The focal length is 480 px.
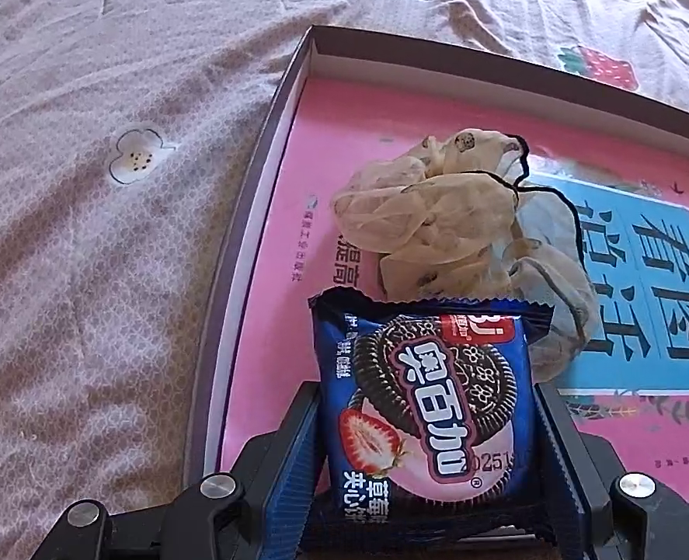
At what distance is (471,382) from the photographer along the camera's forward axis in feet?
0.351

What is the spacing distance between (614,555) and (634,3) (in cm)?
51.3

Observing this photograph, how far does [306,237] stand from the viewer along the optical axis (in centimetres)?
18.5

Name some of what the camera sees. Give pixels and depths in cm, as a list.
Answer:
- cookie packet [429,421]: 10.3 cm

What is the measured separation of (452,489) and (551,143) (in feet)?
0.656

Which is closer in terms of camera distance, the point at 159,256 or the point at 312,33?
the point at 159,256

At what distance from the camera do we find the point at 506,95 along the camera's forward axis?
9.35 inches

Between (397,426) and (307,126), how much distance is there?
15.9 cm

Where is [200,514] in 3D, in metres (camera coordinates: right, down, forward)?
(-0.027, 0.040, 0.074)

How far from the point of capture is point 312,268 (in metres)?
0.178

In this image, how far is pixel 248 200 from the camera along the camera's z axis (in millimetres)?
165

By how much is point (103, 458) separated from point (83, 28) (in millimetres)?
260

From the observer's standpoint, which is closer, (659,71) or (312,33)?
(312,33)

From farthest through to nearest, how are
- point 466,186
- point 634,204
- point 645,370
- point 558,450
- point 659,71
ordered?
point 659,71 > point 634,204 > point 645,370 > point 466,186 > point 558,450

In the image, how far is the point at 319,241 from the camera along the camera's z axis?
18.4 cm

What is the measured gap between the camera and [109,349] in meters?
0.154

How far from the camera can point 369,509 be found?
9.5cm

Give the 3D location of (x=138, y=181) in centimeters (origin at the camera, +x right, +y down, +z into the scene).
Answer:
(-8.9, -4.1, 18.9)
